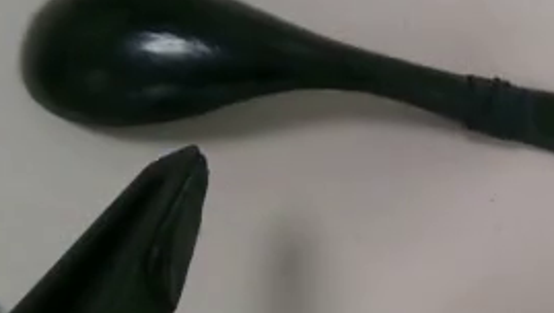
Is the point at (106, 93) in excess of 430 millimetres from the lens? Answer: Nope.
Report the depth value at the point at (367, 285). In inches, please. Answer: 7.4 inches.
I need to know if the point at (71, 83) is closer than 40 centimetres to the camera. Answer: Yep.
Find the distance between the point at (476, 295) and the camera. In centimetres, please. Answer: 18.7 centimetres.
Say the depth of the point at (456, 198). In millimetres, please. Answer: 194 millimetres.
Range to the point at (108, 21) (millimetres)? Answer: 178 millimetres.
